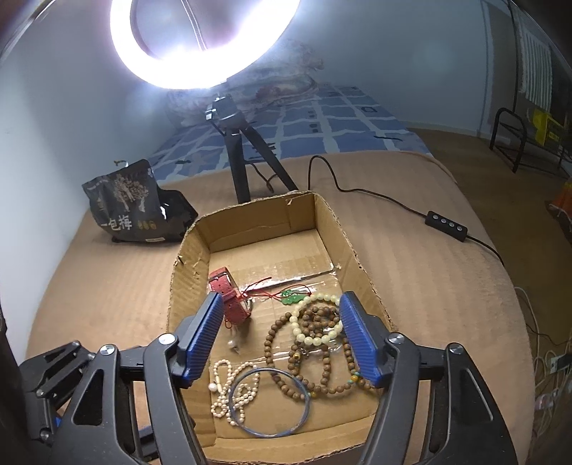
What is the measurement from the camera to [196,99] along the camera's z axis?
32.34 inches

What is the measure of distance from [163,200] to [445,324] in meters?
0.391

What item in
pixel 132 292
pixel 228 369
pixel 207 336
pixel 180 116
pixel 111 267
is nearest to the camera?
pixel 207 336

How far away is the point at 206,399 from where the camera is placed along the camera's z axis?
0.154 meters

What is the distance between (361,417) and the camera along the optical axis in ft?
0.426

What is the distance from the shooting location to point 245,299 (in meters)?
0.228

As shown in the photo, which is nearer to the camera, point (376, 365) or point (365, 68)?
point (376, 365)

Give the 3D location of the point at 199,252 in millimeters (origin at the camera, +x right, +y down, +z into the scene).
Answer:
(-104, 19, 266)

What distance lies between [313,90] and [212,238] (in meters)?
0.880

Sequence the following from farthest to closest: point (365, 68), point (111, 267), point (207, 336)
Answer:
1. point (365, 68)
2. point (111, 267)
3. point (207, 336)

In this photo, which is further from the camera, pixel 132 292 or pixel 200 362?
pixel 132 292

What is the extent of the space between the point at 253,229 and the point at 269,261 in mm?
48

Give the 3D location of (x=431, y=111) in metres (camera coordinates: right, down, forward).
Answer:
(1.091, -0.914, 1.128)

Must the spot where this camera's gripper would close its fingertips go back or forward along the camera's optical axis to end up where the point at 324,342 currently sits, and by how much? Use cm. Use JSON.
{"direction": "forward", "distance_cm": 4.3}

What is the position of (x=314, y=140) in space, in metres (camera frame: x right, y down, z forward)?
(0.087, -0.254, 0.531)

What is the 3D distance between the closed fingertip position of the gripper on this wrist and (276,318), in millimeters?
100

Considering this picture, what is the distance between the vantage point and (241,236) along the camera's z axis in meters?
0.289

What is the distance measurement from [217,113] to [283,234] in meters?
0.180

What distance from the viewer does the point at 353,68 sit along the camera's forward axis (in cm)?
103.3

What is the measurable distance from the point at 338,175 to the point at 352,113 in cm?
47.1

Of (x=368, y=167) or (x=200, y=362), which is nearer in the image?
(x=200, y=362)

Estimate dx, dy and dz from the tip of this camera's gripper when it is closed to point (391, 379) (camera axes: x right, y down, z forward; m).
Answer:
(0.036, 0.011, -0.073)

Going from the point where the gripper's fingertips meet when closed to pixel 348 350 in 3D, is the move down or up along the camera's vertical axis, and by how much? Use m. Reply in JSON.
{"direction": "down", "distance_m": 0.064}

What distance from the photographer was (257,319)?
0.719 feet

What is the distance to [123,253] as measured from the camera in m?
0.346

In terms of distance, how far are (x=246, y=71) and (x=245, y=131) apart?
2.514 ft

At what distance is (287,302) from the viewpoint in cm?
22.7
